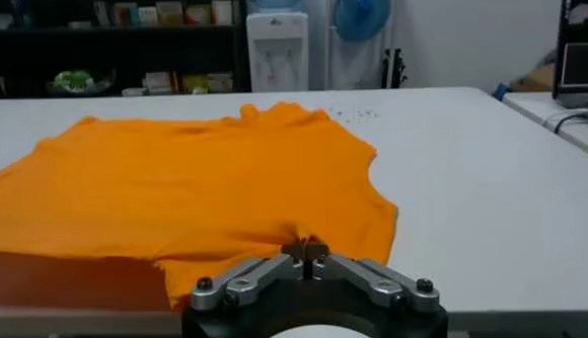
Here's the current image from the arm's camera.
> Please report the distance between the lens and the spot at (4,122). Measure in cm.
66.5 centimetres.
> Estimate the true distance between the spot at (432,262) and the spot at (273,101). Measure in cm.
51.4 centimetres.
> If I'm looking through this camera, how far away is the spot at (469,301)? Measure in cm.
27.4 centimetres.
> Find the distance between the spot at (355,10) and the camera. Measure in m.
1.493 metres.
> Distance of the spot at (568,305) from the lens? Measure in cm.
26.9 centimetres.
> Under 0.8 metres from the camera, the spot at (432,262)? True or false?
True.
